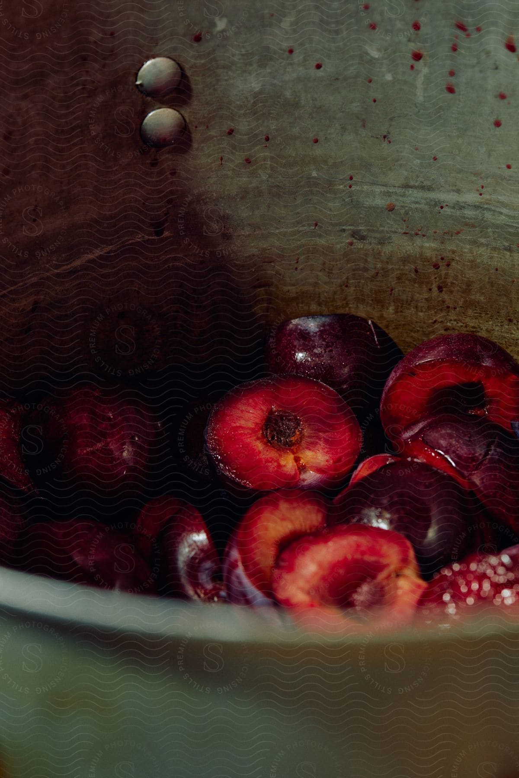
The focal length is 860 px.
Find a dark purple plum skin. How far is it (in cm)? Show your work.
Location: (411, 509)
Endpoints: (346, 488), (466, 528)
Apparent span = sqrt((466 - 346)**2 + (528 - 488)**2) = 126 px
True span ~ 3.7 cm
Distance = focal length * true span / apparent span = 860 * 3.7 / 126 = 25.3 cm
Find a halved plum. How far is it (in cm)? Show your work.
Location: (283, 435)
Endpoints: (205, 432), (361, 436)
Apparent span = sqrt((361 - 205)**2 + (436 - 432)**2) = 156 px
True span ~ 4.9 cm
Distance = focal length * true span / apparent span = 860 * 4.9 / 156 = 27.0 cm
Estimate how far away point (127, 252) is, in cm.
30.4
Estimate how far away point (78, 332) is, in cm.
30.7
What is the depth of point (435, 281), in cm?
31.9
